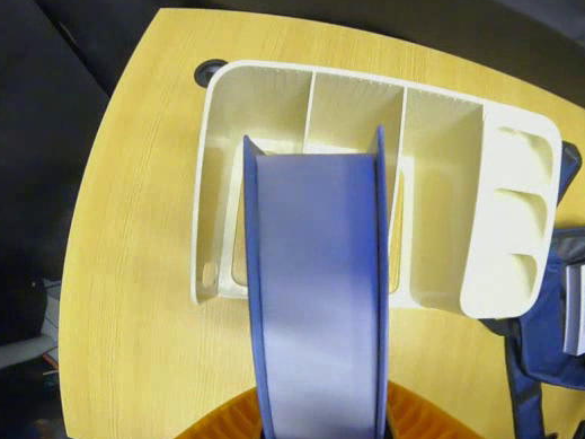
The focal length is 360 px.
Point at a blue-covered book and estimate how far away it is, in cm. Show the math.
Pixel: (317, 321)
Edge pixels: (252, 344), (386, 339)
Span in the image = √((386 - 252)² + (344 - 339)²) = 134 px
Actual span ≈ 3.8 cm
Depth = focal length × actual span / span in the image = 360 × 3.8 / 134 = 10.2 cm
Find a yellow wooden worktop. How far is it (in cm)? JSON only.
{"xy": [127, 321], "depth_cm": 38.1}
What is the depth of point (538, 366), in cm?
44.1
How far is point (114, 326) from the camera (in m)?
0.377
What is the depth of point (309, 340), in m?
0.095
